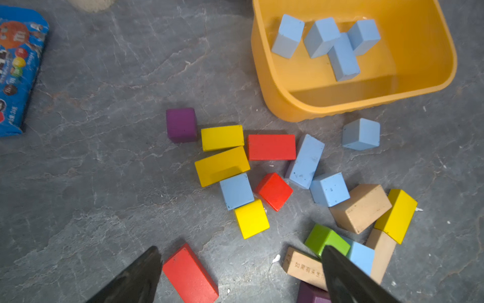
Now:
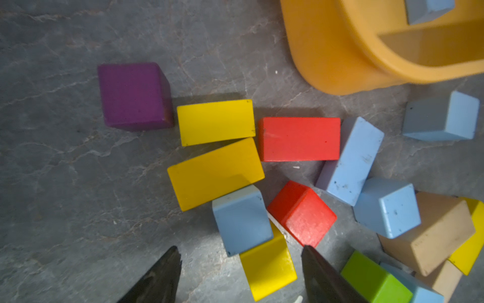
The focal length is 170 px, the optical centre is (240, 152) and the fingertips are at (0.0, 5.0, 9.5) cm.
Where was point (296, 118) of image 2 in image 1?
[267, 135]
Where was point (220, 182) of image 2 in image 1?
[224, 170]
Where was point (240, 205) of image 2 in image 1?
[235, 181]
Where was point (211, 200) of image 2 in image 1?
[219, 181]
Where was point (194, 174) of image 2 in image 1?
[210, 165]
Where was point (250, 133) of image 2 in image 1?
[241, 143]
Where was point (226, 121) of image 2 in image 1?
[227, 137]
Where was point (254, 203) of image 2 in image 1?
[243, 180]
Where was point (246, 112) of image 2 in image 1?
[238, 132]
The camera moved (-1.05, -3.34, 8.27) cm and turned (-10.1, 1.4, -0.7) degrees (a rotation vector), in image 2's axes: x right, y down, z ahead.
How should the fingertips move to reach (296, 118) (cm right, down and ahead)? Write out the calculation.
Match in image 1: (267, 135)
Lens distortion: small
Corrected for the turn = (267, 135) rotated by (10.1, -1.4, 0.7) degrees = (264, 104)
Parallax in x = 264 - 296 = -32 px
Pixels from centre = 264 - 240 = 24 px
Depth = (focal length · move right - pixels from centre · move ahead) / parallax = (170 · (-1.05) - 24 · 8.27) / (-32) = (-178.5 - 198.48) / (-32) = -376.98 / (-32) = 11.8 cm
Right of the camera ≈ 3.9 cm
Down from the camera ≈ -2.2 cm
Offset = (right, down, depth) - fingertips = (3.9, -2.2, 11.8) - (0.0, 5.0, 9.5) = (3.9, -7.2, 2.3) cm
Is that point where the fingertips would close? no
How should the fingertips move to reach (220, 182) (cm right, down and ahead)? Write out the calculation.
Match in image 1: (224, 170)
Lens distortion: small
Corrected for the turn = (224, 170) rotated by (10.1, -1.4, 0.7) degrees = (220, 140)
Parallax in y = 140 - 182 = -42 px
Pixels from centre = 140 - 152 = -12 px
Depth = (focal length · move down - pixels from centre · move ahead) / parallax = (170 · (-3.34) - (-12) · 8.27) / (-42) = (-567.8 - (-99.24)) / (-42) = -468.56 / (-42) = 11.2 cm
Right of the camera = (x - centre x) · depth / focal length = (220 - 240) · 11.2 / 170 = -1.3 cm
Down from the camera = (y - centre y) · depth / focal length = (182 - 152) · 11.2 / 170 = 2.0 cm
Offset = (right, down, depth) - fingertips = (-1.3, 2.0, 11.2) - (0.0, 5.0, 9.5) = (-1.3, -3.0, 1.7) cm
Is that point where the fingertips would close? no
